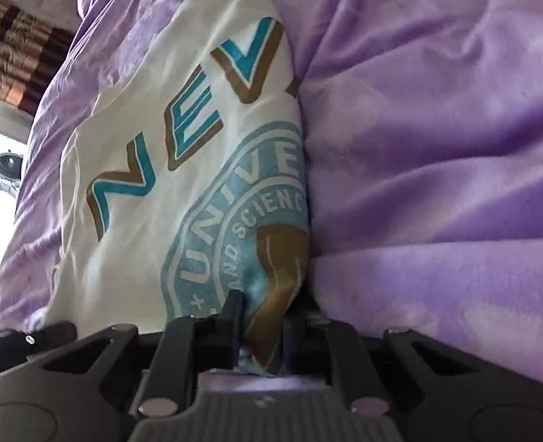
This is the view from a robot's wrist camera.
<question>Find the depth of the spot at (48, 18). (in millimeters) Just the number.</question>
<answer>1487</answer>
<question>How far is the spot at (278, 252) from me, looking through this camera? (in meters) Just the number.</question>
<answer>0.126</answer>
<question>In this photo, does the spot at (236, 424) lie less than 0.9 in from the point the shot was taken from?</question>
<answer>nope</answer>
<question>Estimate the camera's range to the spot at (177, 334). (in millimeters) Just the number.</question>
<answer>84</answer>
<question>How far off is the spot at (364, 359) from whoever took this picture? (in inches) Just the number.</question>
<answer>2.9</answer>
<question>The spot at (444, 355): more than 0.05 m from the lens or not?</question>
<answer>yep</answer>
